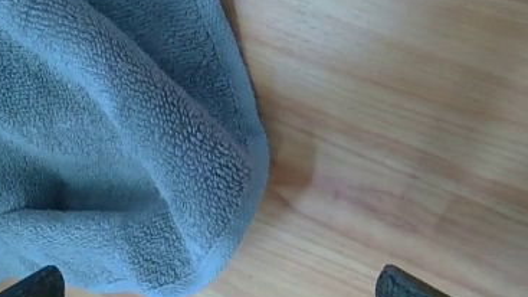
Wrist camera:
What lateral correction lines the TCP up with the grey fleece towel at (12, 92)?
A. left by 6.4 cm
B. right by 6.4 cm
A. left by 6.4 cm
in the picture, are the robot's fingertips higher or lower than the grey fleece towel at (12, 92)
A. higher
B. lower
B. lower
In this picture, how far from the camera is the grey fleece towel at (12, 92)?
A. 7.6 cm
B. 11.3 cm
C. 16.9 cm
C. 16.9 cm
